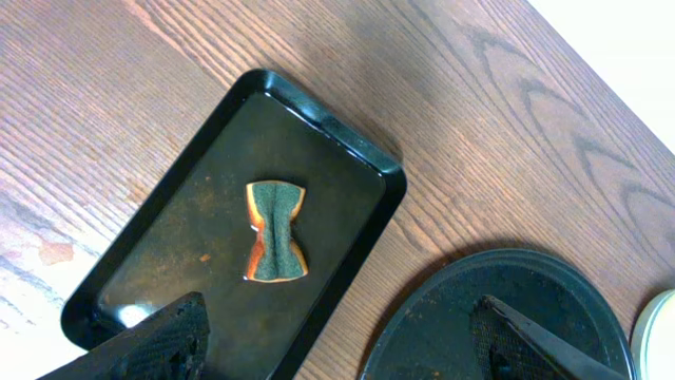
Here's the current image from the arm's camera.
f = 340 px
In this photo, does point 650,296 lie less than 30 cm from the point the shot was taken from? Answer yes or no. No
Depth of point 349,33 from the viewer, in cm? 37.5 cm
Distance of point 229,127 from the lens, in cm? 33.3 cm
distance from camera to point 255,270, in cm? 30.5 cm
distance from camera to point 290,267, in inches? 12.2 in
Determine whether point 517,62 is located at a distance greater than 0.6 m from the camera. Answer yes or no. No
